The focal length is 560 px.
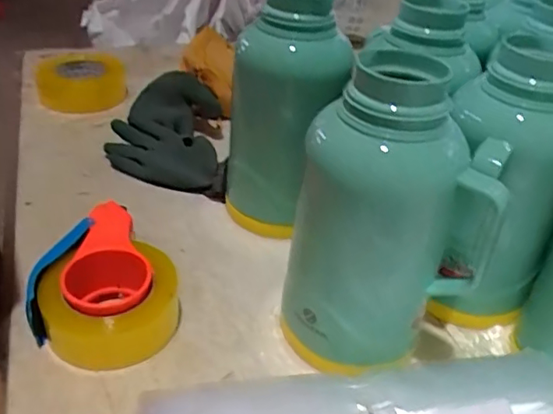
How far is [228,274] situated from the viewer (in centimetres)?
59.8

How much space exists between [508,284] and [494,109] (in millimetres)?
169

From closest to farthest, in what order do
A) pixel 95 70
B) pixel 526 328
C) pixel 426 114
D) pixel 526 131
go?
pixel 426 114
pixel 526 131
pixel 526 328
pixel 95 70

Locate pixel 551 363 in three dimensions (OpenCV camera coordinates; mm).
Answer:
(224, 128, 457)

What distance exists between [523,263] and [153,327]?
34.4cm

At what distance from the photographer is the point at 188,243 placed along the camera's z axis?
62.7 centimetres

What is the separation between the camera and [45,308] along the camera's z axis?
1.584ft

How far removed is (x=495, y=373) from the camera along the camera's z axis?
0.44 m

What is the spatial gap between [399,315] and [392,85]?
19.1 cm

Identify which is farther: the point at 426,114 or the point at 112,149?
the point at 112,149

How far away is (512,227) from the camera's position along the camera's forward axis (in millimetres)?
514

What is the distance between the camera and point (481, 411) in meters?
0.34

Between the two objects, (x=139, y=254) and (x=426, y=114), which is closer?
(x=426, y=114)

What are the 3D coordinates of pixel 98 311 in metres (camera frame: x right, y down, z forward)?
(-0.152, 0.089, 0.479)

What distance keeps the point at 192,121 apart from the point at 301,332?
1.441 feet

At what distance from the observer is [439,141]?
0.41 m

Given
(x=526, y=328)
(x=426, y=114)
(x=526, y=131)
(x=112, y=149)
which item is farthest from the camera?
(x=112, y=149)

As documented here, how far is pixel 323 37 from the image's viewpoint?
22.02 inches

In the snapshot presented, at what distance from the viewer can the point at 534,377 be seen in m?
0.44

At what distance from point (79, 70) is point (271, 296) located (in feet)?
2.08

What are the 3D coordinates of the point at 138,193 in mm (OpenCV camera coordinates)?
(-179, -18, 728)

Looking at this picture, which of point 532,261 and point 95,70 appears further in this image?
point 95,70

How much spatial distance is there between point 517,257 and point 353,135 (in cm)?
22.4
